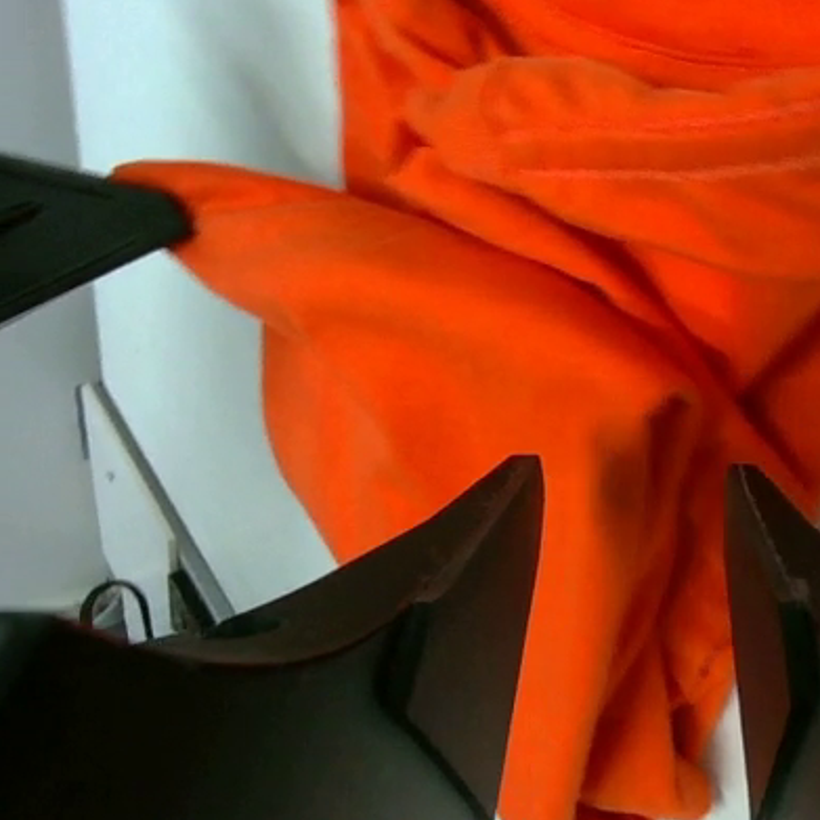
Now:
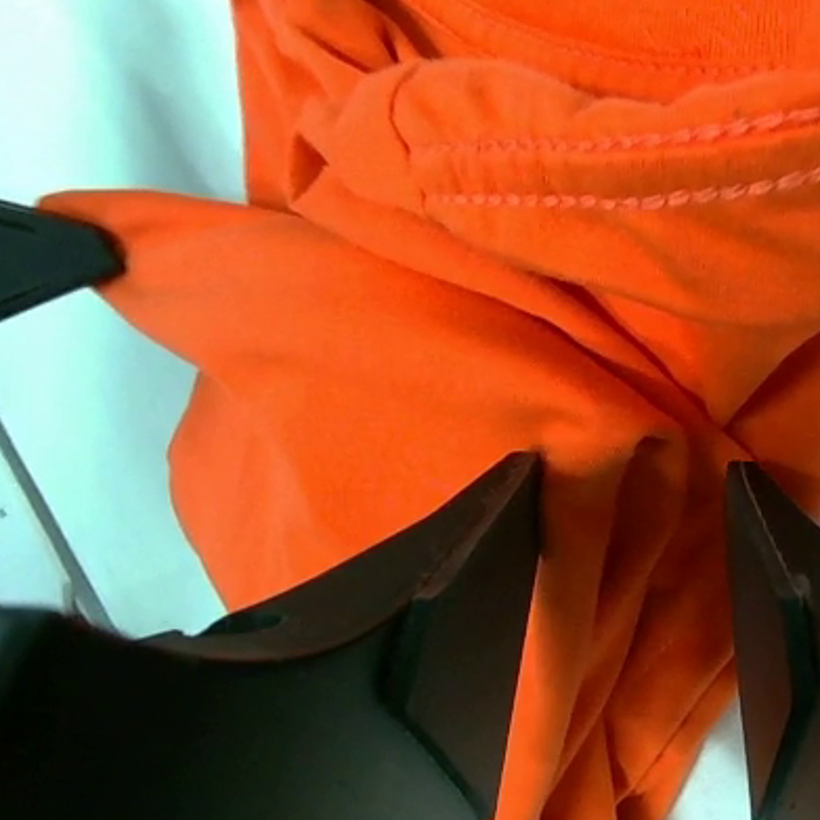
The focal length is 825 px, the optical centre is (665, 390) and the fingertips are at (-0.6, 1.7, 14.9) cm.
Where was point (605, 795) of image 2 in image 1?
[659, 705]
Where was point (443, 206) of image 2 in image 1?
[526, 180]
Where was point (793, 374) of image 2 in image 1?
out of view
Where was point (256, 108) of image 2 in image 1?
[356, 96]
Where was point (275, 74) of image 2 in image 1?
[376, 67]
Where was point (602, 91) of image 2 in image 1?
[666, 82]
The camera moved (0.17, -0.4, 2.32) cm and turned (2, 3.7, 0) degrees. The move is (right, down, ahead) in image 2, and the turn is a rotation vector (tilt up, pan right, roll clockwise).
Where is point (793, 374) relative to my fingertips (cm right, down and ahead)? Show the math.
Match in image 1: out of view, so can't triangulate
Depth by eye ~ 14.3 cm
Right of the camera = (x - centre x) * depth / focal length = (793 - 665) * 14.3 / 825 = 2.2 cm
Down from the camera = (y - centre y) * depth / focal length = (374 - 390) * 14.3 / 825 = -0.3 cm
From the fingertips = (right, down, depth) - fingertips = (2.2, -0.3, 14.3) - (-0.6, 1.7, 14.9) = (2.8, -2.0, -0.6) cm
Between the fingers? maybe
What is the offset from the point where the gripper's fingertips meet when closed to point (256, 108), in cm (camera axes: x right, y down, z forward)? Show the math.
Match in image 1: (356, 96)
Lens distortion: small
Without the rotation = (356, 96) rotated by (-2, -3.7, 0) degrees = (298, 121)
Shift in x = 298 - 256 = 42 px
Pixels from centre = 298 - 665 = -367 px
Depth = (focal length * move right - pixels from centre * move ahead) / shift = (825 * 0.17 - (-367) * 2.32) / 42 = (140.25 - (-851.44)) / 42 = 991.69 / 42 = 23.6 cm
Right of the camera ~ -11.8 cm
Down from the camera ~ -8.2 cm
From the fingertips = (right, down, depth) - fingertips = (-11.8, -8.2, 23.6) - (-0.6, 1.7, 14.9) = (-11.2, -9.9, 8.7) cm
Between the fingers? no
